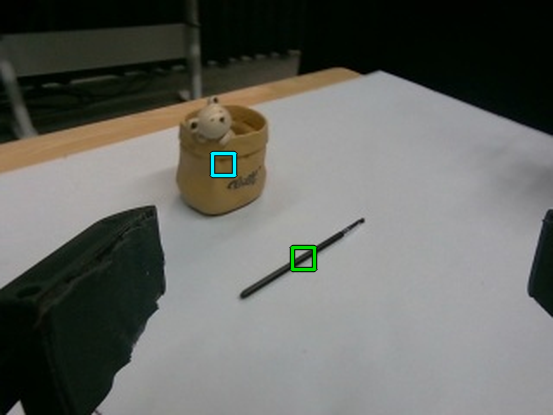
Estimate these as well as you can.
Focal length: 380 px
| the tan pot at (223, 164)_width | 0.075 m. |
